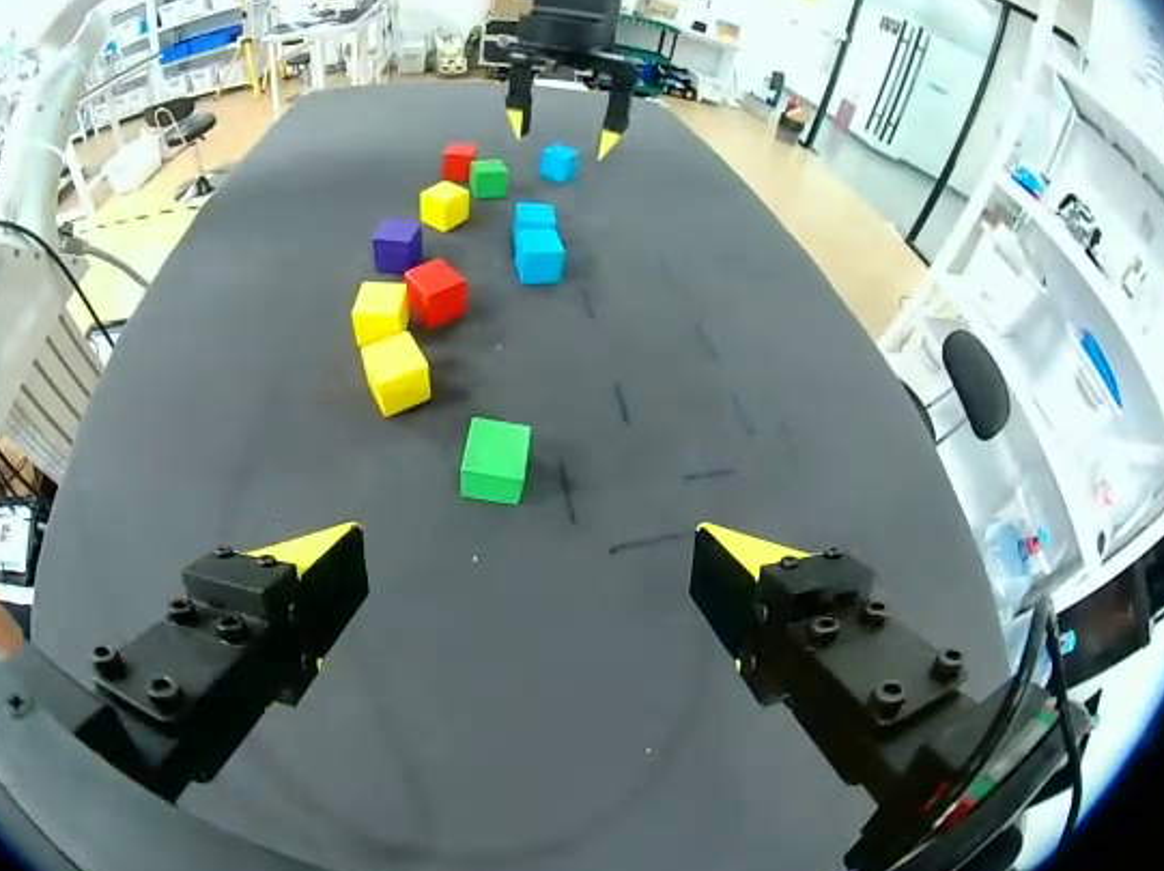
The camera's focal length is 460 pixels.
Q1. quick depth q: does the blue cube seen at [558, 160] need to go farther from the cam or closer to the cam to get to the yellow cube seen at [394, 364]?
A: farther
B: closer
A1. B

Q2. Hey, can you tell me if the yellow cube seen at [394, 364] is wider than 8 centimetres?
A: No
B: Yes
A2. A

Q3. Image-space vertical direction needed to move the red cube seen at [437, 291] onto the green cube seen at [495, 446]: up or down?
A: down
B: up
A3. A

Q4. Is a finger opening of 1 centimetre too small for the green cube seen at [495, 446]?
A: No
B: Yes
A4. B

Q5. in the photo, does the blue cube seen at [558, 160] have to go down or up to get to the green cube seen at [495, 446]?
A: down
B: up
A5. A

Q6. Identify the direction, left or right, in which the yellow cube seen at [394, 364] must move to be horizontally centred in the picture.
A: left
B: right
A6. B

